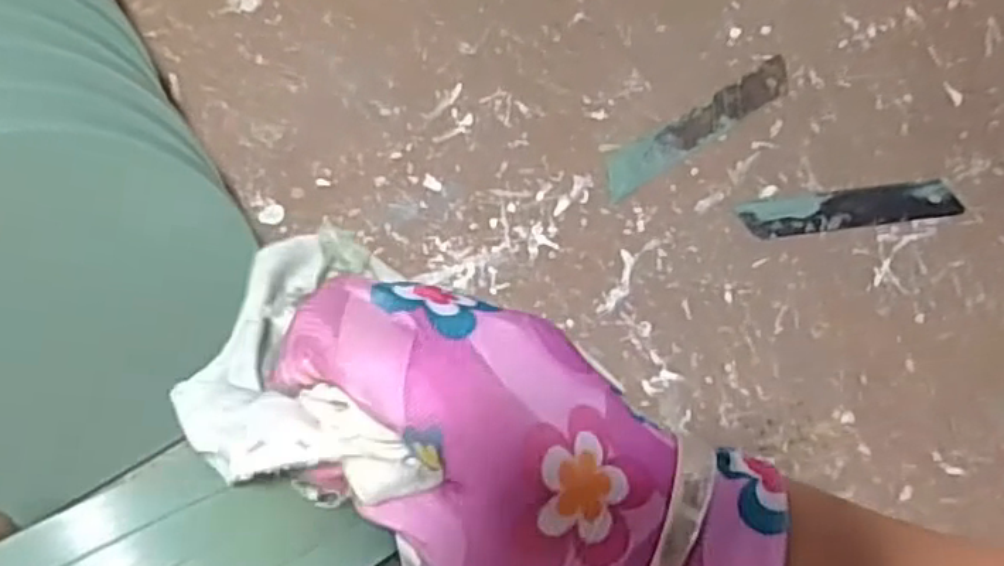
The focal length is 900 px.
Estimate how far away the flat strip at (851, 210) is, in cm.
39.2
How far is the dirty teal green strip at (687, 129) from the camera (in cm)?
39.5
